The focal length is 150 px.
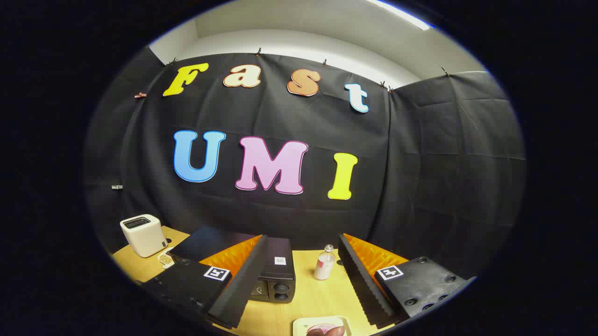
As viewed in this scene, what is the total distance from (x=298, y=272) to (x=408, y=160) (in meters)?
0.960

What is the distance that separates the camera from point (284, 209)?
0.798 meters

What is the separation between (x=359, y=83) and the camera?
945 mm

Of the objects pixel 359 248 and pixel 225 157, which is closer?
pixel 359 248

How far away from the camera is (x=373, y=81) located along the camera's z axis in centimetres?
98.7

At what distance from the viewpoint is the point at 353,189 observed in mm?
900

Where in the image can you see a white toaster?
(142, 234)

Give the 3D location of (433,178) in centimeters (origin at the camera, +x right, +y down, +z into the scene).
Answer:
(75.5, 3.2, 64.9)

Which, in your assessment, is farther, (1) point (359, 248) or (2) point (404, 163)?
(2) point (404, 163)

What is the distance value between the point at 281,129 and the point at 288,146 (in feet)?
0.395

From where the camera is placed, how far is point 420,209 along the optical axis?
0.697 metres

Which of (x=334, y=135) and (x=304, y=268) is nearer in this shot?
(x=304, y=268)

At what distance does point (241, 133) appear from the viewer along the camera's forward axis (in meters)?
0.743

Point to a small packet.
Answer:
(166, 257)

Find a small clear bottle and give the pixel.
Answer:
(324,263)

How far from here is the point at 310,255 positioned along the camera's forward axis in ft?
2.117

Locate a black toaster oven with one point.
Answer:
(275,273)

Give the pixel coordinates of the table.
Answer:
[317,299]

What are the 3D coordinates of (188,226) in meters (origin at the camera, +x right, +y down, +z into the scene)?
(-0.677, 0.352, 0.663)

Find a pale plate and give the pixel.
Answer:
(303, 324)

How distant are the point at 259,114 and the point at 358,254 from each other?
2.799 ft

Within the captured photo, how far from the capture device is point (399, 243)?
2.482 feet

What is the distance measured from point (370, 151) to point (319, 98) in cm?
51.5
